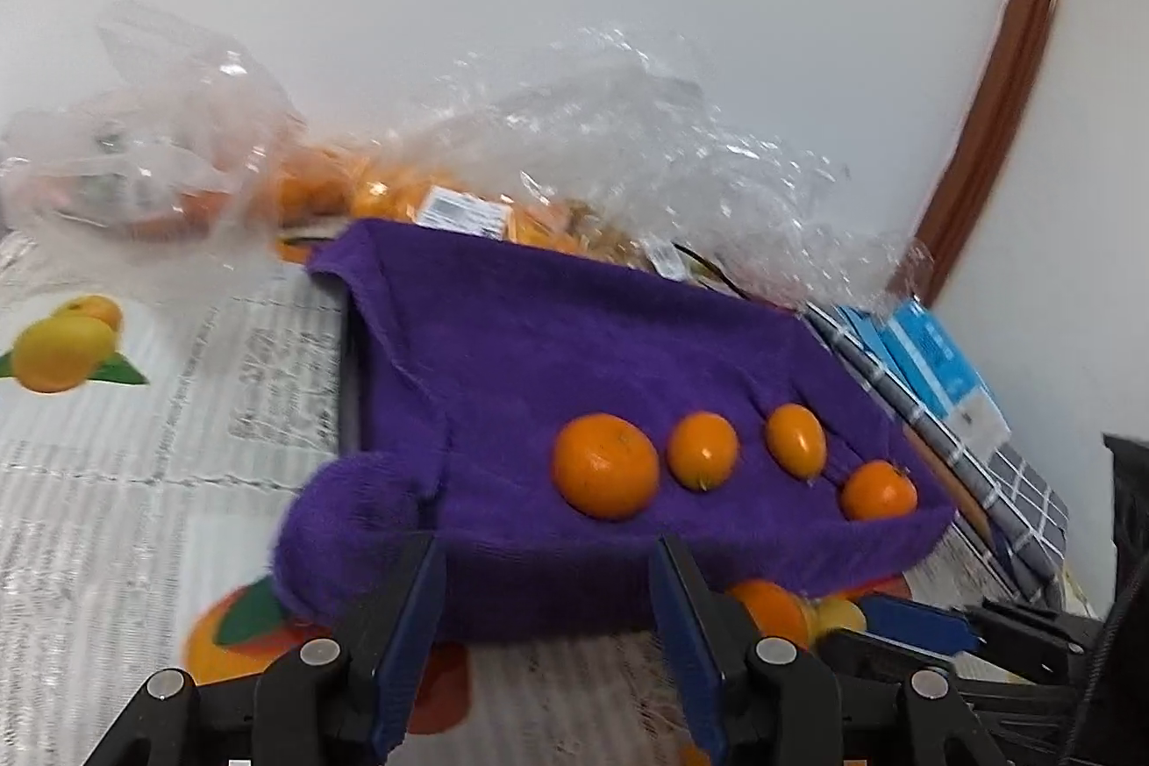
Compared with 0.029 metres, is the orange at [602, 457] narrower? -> No.
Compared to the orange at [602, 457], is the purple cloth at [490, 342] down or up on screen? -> up
